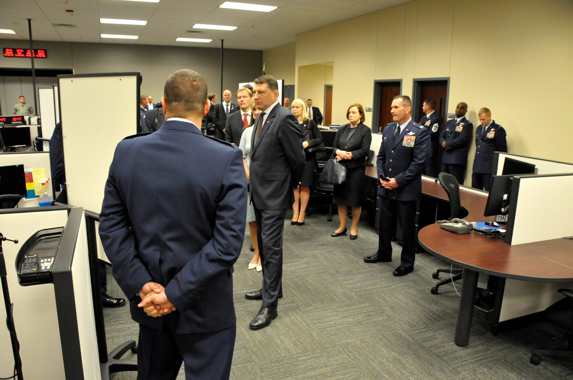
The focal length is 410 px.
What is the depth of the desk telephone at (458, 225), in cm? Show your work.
Edges: (443, 221), (471, 230)
Actual size across the view ≈ 19.1 cm
Size in the image = √((471 - 443)² + (230 - 221)²) = 29 px
Distance from the camera = focal length × actual size / size in the image = 410 × 19.1 / 29 = 270.0 cm
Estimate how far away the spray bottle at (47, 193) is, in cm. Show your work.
Edges: (45, 177), (45, 206)
Actual size across the view ≈ 20.5 cm
Size in the image = 206 - 177 = 29 px
Distance from the camera = focal length × actual size / size in the image = 410 × 20.5 / 29 = 289.8 cm
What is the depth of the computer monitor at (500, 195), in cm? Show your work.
Edges: (503, 175), (495, 215)
Actual size across the view ≈ 26.0 cm
Size in the image = √((503 - 495)² + (215 - 175)²) = 41 px
Distance from the camera = focal length × actual size / size in the image = 410 × 26.0 / 41 = 260.0 cm
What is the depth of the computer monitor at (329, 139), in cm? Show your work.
Edges: (328, 129), (328, 147)
Actual size across the view ≈ 27.7 cm
Size in the image = 147 - 129 = 18 px
Distance from the camera = focal length × actual size / size in the image = 410 × 27.7 / 18 = 630.9 cm
